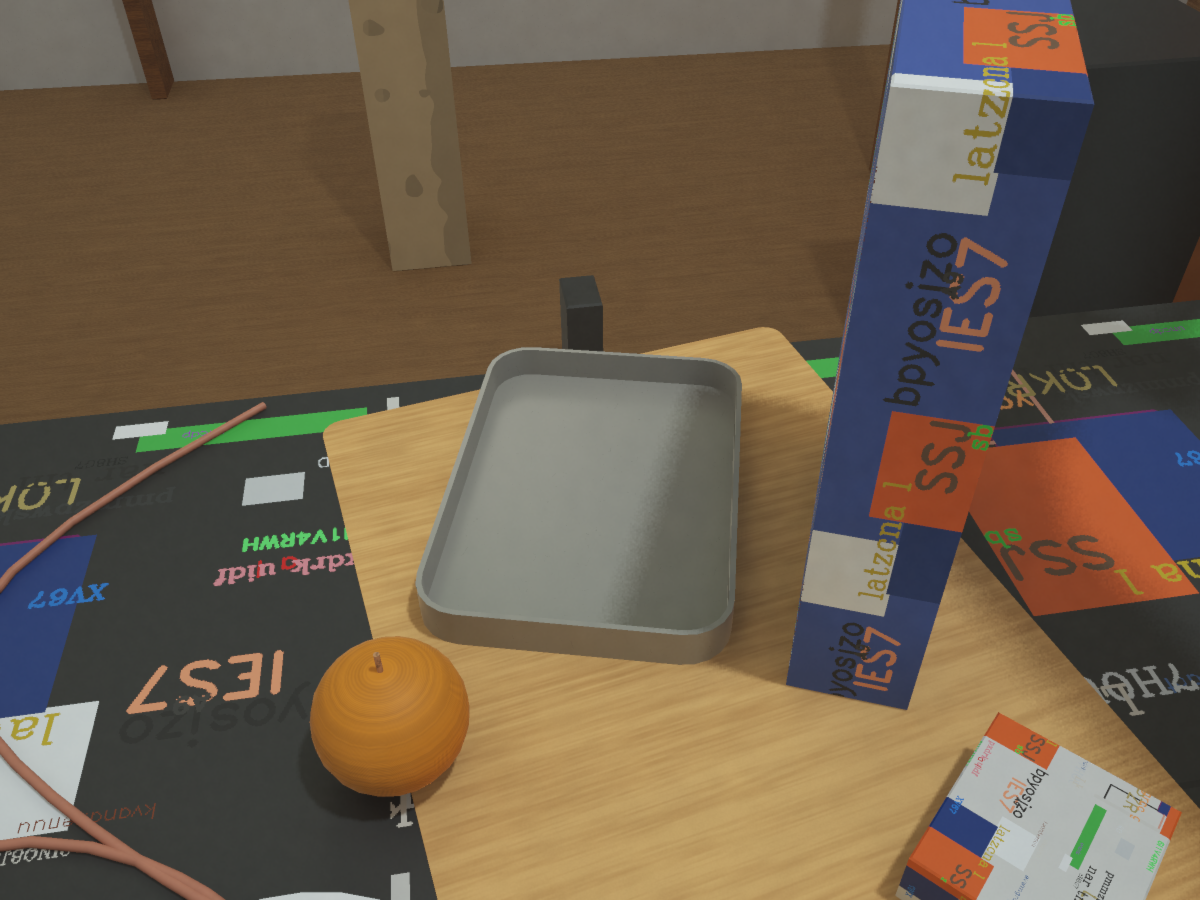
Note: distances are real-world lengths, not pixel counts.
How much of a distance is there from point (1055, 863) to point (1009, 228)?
0.755ft

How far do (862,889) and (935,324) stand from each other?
22.0 cm

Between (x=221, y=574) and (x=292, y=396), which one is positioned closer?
(x=221, y=574)

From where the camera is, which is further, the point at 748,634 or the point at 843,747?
the point at 748,634

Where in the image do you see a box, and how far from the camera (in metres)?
[934,323], 0.334 metres

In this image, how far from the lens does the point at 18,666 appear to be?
0.48m

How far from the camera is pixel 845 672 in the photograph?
0.45m

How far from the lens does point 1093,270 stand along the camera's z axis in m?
1.68

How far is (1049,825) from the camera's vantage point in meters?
0.39

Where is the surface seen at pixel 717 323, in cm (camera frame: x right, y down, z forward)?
(26.9, -29.0, 236.3)

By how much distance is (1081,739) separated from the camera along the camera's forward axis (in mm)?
448

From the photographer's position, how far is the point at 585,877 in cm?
40.3

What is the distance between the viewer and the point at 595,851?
41.2cm

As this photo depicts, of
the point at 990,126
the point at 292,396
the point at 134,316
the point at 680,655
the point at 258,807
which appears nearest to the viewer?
the point at 990,126

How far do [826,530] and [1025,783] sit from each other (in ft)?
0.41

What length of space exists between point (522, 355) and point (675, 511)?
0.15m

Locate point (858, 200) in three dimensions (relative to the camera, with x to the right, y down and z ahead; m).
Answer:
(0.703, -0.678, 2.806)

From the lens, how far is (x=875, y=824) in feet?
1.38
